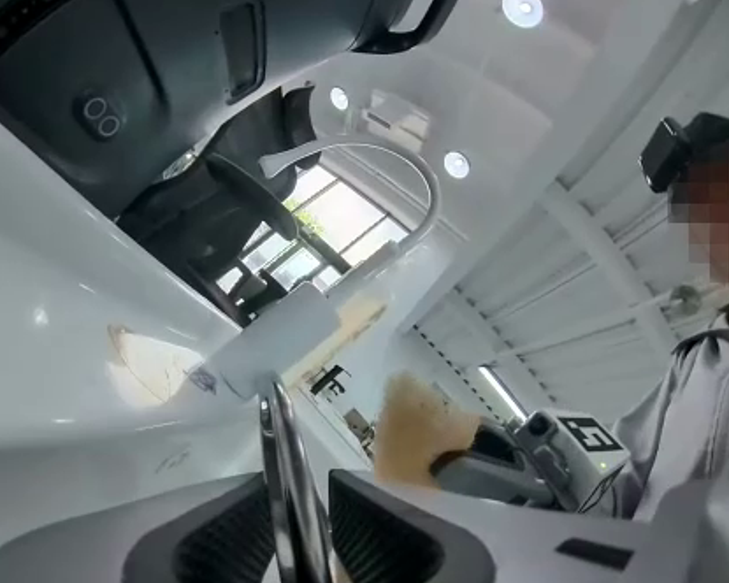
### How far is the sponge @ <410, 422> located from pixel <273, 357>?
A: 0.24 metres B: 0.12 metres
B

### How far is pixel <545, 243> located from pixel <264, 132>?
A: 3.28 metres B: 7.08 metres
A

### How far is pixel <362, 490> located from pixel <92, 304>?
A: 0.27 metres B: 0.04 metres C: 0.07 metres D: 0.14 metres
D

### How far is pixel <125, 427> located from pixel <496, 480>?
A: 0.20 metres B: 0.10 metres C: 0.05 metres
A

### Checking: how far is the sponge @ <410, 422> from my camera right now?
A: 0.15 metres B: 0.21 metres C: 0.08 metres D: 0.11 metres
A

